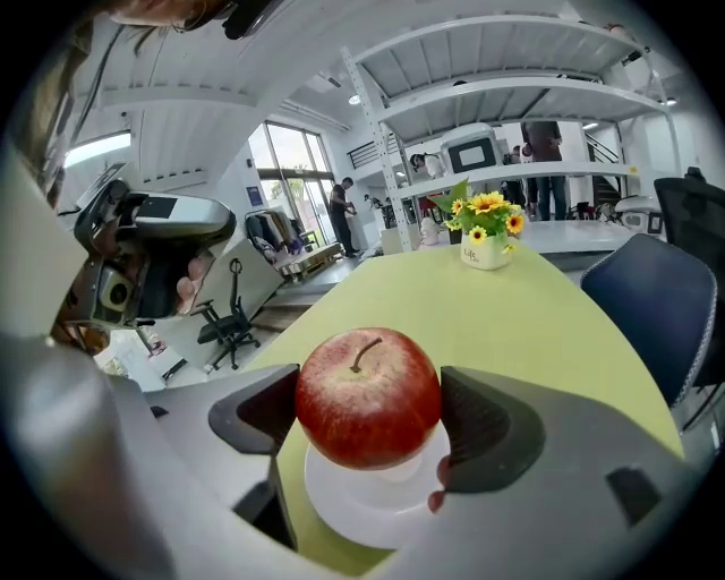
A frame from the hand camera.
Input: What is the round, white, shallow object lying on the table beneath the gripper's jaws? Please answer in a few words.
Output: A white plate.
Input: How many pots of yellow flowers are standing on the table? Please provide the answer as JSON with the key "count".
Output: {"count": 1}
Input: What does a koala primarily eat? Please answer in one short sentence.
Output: A koala primarily eats eucalyptus leaves.
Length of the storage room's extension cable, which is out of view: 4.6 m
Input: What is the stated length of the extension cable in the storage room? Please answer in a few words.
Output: 4.6 m
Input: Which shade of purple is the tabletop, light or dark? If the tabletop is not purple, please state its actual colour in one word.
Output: Green
Input: Using depth, how far is the red apple @ (368, 398) from pixel (334, 178)?
Output: 7.33 m.
